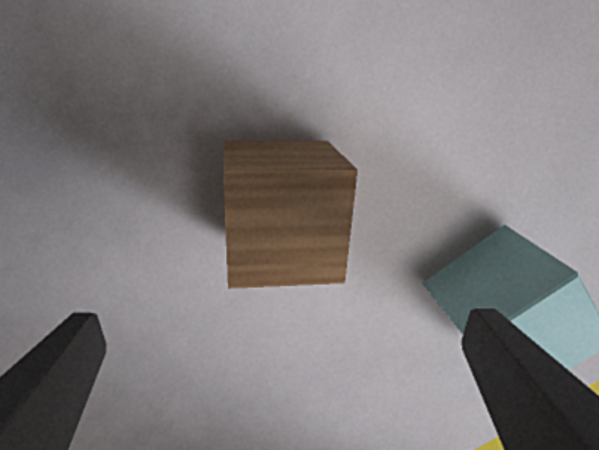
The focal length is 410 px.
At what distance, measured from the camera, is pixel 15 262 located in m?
0.16

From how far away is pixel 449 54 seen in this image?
159mm

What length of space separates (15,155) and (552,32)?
20.5 cm

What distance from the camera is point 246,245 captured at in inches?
5.15

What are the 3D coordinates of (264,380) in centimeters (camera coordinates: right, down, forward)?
(-1.9, 8.2, 20.9)

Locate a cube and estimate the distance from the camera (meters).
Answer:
(286,212), 0.129 meters

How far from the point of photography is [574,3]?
6.27 inches

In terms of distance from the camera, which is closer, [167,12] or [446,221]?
[167,12]

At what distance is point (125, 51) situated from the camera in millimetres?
140

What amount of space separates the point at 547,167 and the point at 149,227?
17.3 cm

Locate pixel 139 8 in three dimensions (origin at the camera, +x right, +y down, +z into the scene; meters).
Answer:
(-0.053, -0.071, 0.135)

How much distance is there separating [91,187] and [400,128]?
0.405 ft

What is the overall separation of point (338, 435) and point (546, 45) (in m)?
0.22

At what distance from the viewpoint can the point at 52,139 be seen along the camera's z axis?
0.480ft

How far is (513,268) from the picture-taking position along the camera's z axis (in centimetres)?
17.2

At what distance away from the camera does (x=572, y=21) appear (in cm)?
16.2
